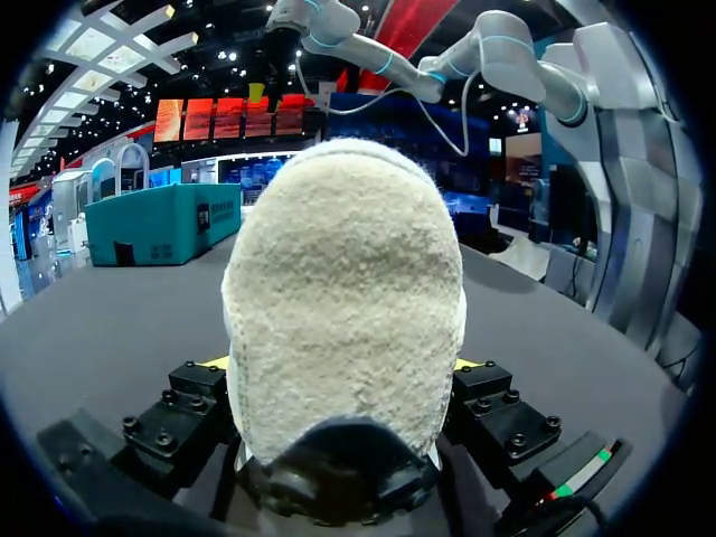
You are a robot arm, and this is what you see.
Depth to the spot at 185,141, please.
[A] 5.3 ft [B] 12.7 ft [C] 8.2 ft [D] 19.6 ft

[B] 12.7 ft

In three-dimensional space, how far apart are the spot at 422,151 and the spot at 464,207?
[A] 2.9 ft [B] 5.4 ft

[A] 2.9 ft

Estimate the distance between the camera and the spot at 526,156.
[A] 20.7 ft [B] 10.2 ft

[B] 10.2 ft

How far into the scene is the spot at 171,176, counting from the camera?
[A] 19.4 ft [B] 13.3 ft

[B] 13.3 ft

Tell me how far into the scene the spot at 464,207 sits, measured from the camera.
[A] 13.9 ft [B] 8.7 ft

[B] 8.7 ft

